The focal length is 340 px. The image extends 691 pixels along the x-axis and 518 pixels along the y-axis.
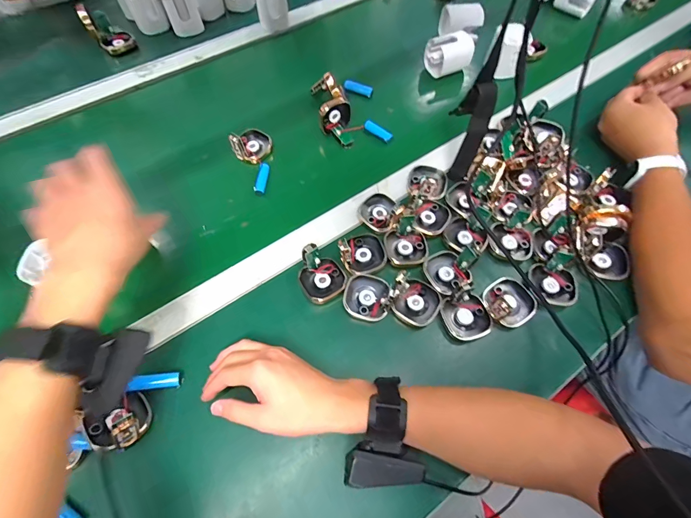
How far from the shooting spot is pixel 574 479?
288 millimetres

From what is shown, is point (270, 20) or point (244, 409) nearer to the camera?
point (244, 409)

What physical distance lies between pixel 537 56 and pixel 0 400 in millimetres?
881

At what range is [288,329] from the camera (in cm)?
40.7

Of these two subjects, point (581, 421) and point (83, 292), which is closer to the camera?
point (83, 292)

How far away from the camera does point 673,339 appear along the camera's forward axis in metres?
0.362

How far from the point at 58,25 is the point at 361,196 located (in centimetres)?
77.5

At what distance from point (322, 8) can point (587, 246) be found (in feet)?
2.149

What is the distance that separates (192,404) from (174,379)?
0.110 feet

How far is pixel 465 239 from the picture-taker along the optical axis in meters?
0.455

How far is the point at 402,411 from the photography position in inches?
12.14

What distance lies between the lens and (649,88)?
510 mm

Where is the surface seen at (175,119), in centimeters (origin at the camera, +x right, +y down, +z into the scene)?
(-43.8, -35.9, 88.4)

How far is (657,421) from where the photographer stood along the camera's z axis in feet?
1.733

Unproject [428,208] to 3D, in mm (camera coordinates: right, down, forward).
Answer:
(114, -70, 475)

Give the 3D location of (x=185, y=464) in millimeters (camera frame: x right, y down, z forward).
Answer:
(-161, 207, 346)

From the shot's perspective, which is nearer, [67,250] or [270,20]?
[67,250]

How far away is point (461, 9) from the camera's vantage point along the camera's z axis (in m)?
0.615

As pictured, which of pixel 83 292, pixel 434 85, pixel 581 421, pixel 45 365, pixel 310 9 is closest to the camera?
pixel 45 365

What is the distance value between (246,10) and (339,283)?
63.3 centimetres

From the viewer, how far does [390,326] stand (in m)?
0.418

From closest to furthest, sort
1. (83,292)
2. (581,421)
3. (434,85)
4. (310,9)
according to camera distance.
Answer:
(83,292) → (581,421) → (434,85) → (310,9)

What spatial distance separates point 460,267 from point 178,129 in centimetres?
82.6
